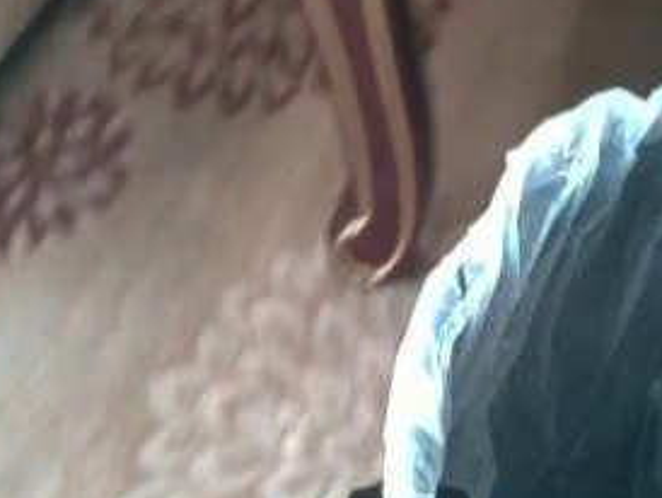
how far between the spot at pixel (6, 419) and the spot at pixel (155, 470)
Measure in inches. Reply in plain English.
It's about 6.0 inches.
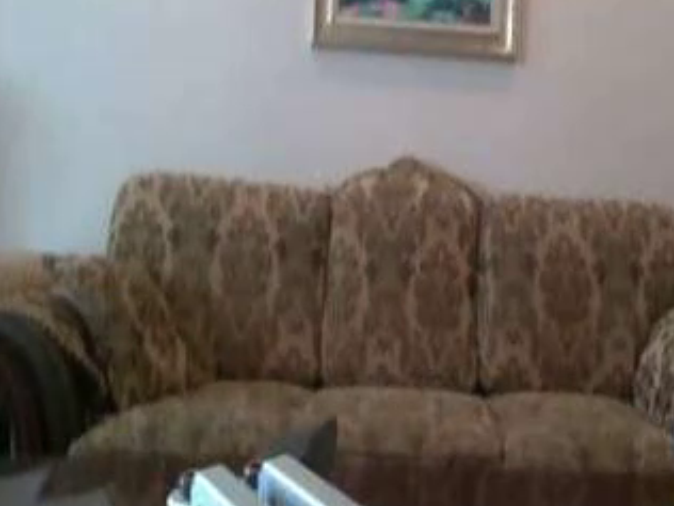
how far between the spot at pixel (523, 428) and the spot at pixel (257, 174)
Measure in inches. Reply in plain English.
It's about 53.3 inches.
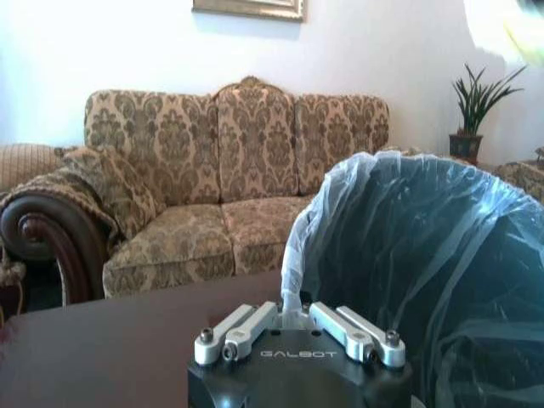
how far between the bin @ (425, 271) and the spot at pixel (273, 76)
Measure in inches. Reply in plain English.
It's about 77.5 inches.
